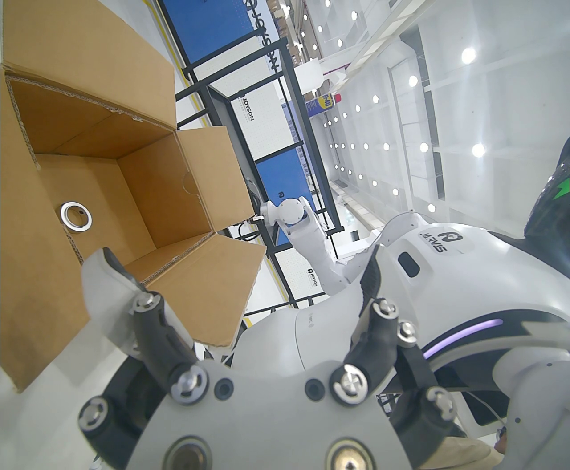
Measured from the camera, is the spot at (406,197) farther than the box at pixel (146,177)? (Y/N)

Y

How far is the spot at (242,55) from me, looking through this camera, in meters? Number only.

2.57

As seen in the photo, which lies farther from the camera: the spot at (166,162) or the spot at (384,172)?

spot at (384,172)

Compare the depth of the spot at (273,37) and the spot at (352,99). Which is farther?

spot at (352,99)

